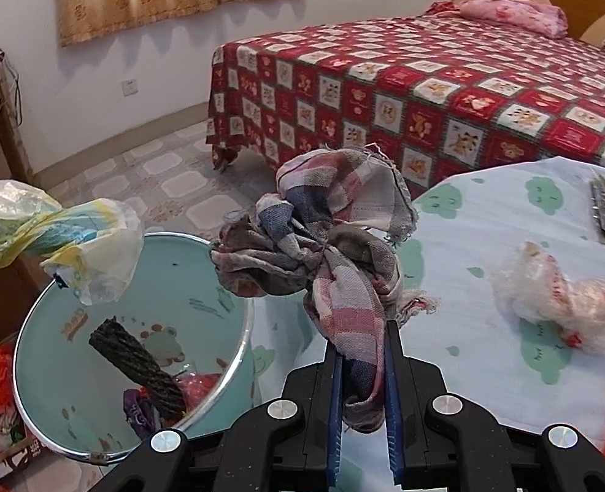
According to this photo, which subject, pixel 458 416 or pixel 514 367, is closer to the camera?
pixel 458 416

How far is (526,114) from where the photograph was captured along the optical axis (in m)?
0.56

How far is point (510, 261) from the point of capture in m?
0.26

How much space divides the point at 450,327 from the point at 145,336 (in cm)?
34.3

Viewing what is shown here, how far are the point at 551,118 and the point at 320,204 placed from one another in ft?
2.03

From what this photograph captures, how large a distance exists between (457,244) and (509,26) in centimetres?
209.0

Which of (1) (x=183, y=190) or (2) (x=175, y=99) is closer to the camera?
(1) (x=183, y=190)

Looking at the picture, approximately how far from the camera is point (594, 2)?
4.723 feet

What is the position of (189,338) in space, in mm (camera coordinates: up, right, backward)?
(-110, -138, -432)

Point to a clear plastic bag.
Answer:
[565,298]

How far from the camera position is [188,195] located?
157.0 cm

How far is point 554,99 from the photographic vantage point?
23.20 inches

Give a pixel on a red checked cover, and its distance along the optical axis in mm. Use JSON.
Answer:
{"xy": [461, 96], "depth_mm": 637}

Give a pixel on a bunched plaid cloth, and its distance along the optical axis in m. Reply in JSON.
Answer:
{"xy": [326, 237], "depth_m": 0.131}

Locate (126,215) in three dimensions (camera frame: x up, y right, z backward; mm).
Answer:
(16, -98, -193)

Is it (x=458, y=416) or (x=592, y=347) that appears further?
(x=592, y=347)

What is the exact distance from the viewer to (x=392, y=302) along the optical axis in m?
0.12

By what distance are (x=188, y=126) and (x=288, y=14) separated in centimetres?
99.7

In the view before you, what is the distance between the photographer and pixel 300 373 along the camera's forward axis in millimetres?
93

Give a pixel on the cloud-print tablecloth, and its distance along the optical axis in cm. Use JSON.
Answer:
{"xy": [495, 396], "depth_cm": 19.2}

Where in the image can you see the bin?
[215,292]

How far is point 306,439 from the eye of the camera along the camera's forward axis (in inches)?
2.77
